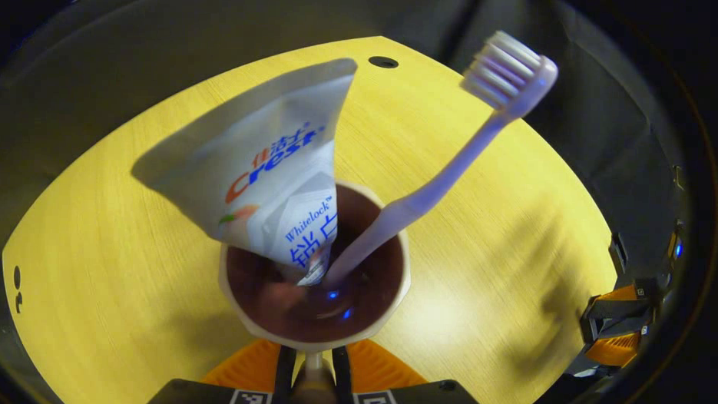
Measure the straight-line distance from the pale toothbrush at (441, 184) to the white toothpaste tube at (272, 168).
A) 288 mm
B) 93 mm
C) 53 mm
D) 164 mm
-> C
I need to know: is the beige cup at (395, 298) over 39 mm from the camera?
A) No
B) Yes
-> B
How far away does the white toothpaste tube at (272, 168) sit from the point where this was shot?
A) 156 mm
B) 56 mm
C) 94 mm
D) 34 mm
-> B
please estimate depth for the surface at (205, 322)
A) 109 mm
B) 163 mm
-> B
